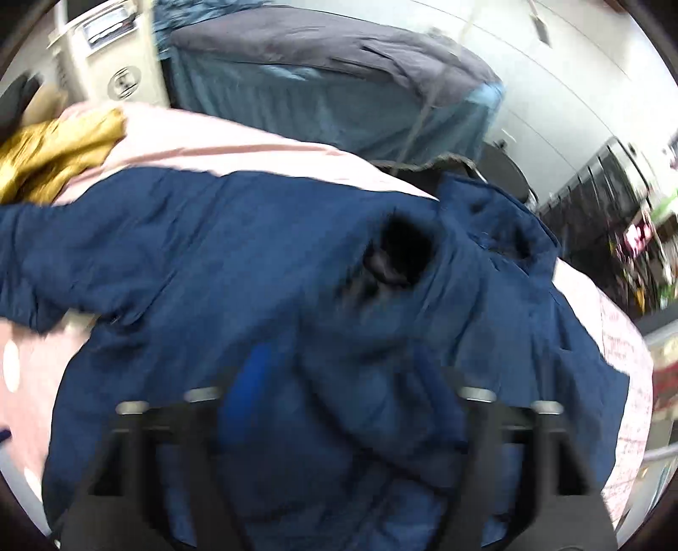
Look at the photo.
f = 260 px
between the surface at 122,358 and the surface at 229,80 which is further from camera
The surface at 229,80.
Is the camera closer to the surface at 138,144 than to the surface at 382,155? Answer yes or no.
Yes.
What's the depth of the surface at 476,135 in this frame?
About 0.623 m.
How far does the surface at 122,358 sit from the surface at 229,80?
About 1.145 m.
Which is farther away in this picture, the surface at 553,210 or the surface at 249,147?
The surface at 553,210.
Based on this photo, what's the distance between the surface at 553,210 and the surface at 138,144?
About 1.435 m.
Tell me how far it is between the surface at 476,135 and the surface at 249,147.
About 0.661 m.
